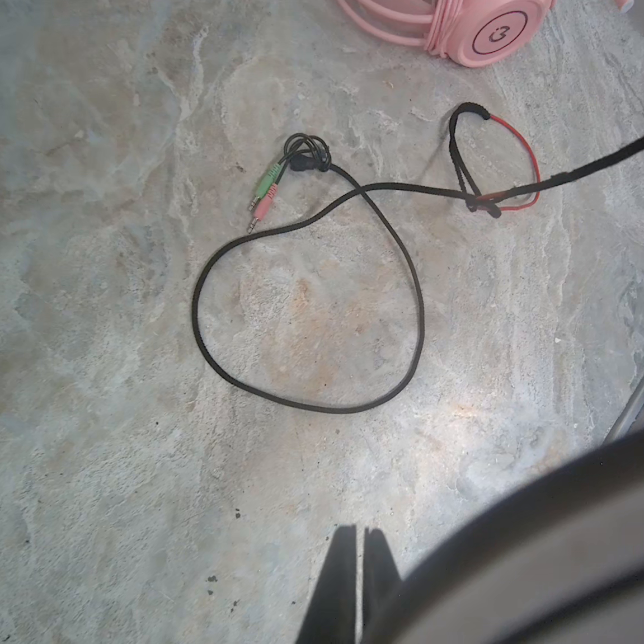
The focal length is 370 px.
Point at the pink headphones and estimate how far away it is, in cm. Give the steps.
Pixel: (476, 15)
Edges: (352, 19), (541, 19)
Span in pixels = 541 − 352 = 189 px
Actual span ≈ 18.2 cm
Distance from the camera = focal length × actual span / span in pixels = 370 × 18.2 / 189 = 35.6 cm
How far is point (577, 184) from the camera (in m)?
0.429
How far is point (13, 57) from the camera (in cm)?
31.0
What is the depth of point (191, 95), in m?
0.340
